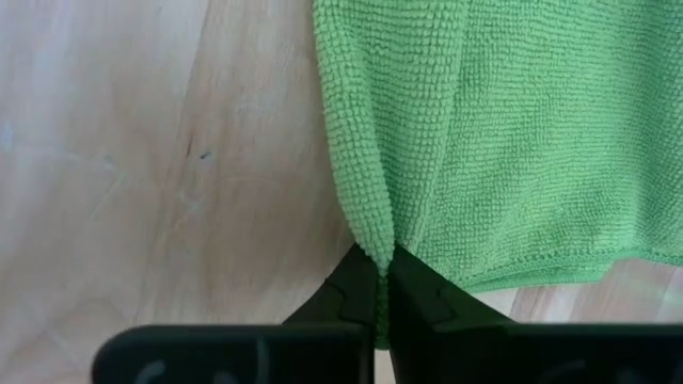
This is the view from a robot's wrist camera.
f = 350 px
Depth reading at the spot at pixel column 617, row 284, in cm? Reply in plain English.
The z-distance from the camera to the spot at pixel column 617, row 284 is 17.2 cm.
How far off is the spot at pixel column 473, row 51 from whoever took this picture, in cm? Reply in plain English.
The depth of the spot at pixel column 473, row 51 is 10.4 cm.
How far off is the spot at pixel column 140, row 121 from the spot at pixel column 473, row 51, in cm? Reply in plain English.
The distance of the spot at pixel column 473, row 51 from the spot at pixel column 140, row 121 is about 9.2 cm.
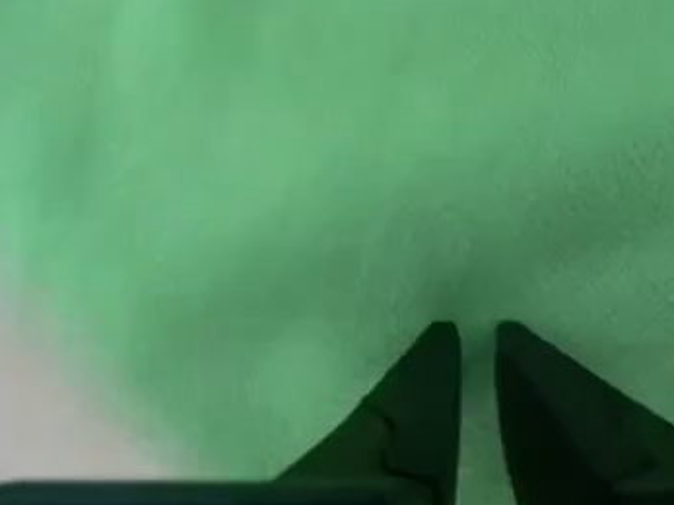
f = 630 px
Depth reading at the spot at pixel column 573, row 379, in cm? Reply in plain English.
The z-distance from the camera to the spot at pixel column 573, row 379 is 7.8 cm.
How far off is the spot at pixel column 197, row 109 from whoever took this picture, in cm? Reply in plain English.
The depth of the spot at pixel column 197, row 109 is 11.4 cm.
How far off is the spot at pixel column 197, row 109 from the spot at pixel column 197, row 49, in cm? Reply in plain English.
The distance of the spot at pixel column 197, row 49 from the spot at pixel column 197, row 109 is about 1.0 cm.
